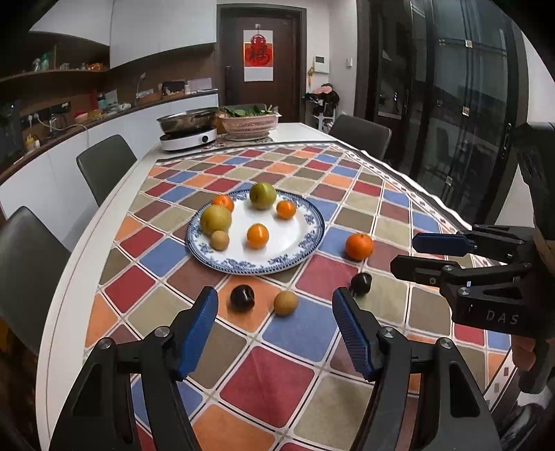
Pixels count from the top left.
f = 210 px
[request] Which word should go in the gap of 'in real life, the steel pot near (191,121) is ___ than the round speckled tan fruit near (286,301)', bigger or smaller?
Options: bigger | smaller
[reply] bigger
[request] Placing ten identical items end to end, which would make the longer row: ten of the round speckled tan fruit near (286,301) or the steel pot near (191,121)?
Options: the round speckled tan fruit | the steel pot
[reply] the steel pot
[request] Pushing the steel pot near (191,121) rightward: does that bring it nearer the image centre?
Options: no | yes
[reply] yes
